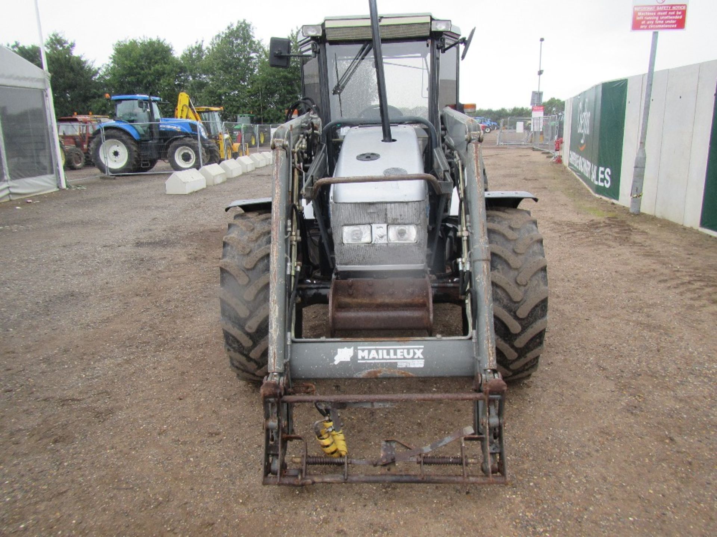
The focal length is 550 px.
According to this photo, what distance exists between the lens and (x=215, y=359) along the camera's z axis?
4379 millimetres

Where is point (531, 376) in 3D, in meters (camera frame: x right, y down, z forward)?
(1.20, 0.75, 3.82)

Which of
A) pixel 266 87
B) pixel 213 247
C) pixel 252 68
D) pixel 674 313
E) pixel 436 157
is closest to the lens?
pixel 436 157

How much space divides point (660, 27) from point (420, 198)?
831 cm

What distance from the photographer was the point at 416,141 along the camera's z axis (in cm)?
384

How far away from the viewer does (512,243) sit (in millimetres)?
3512

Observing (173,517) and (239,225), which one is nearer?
(173,517)

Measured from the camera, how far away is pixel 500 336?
3365mm

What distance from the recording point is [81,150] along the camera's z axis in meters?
21.1

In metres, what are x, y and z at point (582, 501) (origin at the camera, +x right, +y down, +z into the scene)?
(1.09, 1.13, 2.67)

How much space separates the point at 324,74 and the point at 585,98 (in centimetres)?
1328

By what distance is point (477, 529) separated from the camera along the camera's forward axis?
2.51 meters

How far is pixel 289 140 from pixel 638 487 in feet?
8.88

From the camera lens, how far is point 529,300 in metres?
3.34

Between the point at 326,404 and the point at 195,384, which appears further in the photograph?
the point at 195,384

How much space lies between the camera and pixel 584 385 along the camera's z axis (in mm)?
3809

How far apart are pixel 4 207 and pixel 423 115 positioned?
11.2 metres

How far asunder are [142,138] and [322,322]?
16.1m

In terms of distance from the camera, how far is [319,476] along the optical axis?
2.63m

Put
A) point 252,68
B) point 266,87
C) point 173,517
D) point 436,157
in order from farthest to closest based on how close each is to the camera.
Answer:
point 252,68
point 266,87
point 436,157
point 173,517

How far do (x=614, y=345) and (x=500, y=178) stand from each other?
12.3 meters

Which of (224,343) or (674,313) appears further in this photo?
(674,313)

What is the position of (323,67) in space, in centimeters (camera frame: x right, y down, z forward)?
(-29, -163, 445)
